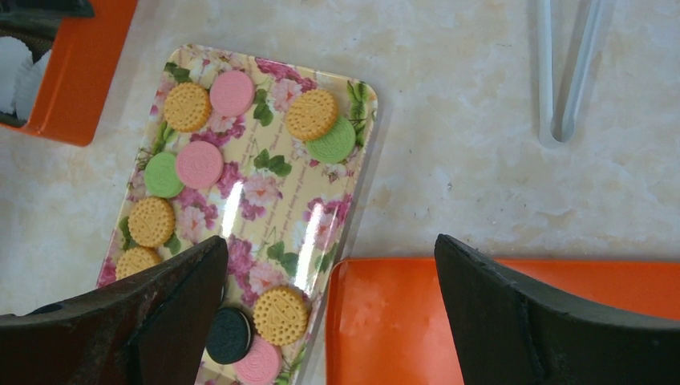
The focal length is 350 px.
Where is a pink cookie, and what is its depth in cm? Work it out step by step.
Location: (199, 164)
Endpoints: (175, 164), (223, 164)
Size in the image = 223 - 175 = 48 px
Physical size: about 4.5 cm
Distance = focal length * physical size / size in the image = 350 * 4.5 / 48 = 32.8 cm
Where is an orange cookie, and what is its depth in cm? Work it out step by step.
Location: (313, 112)
Endpoints: (289, 132), (334, 99)
Size in the image = sqrt((334 - 289)^2 + (132 - 99)^2) = 56 px
Physical size: about 4.7 cm
Distance = focal length * physical size / size in the image = 350 * 4.7 / 56 = 29.4 cm
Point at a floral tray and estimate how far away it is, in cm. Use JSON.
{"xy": [277, 202], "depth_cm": 31.5}
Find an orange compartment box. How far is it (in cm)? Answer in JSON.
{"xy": [390, 346], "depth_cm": 28.6}
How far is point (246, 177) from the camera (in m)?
0.322
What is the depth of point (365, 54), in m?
0.313
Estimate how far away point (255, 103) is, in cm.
32.7
